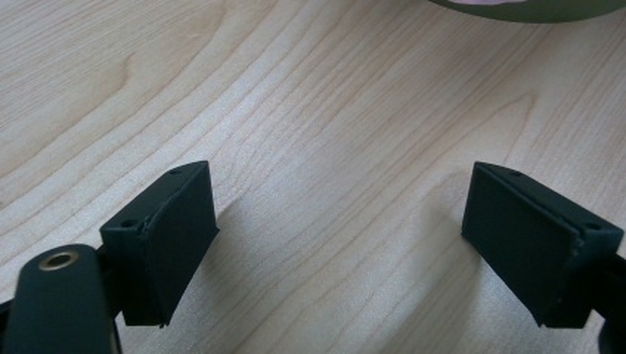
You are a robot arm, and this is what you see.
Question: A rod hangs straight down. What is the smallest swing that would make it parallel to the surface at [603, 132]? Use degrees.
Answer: 90

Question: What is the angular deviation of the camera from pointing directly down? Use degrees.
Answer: 26

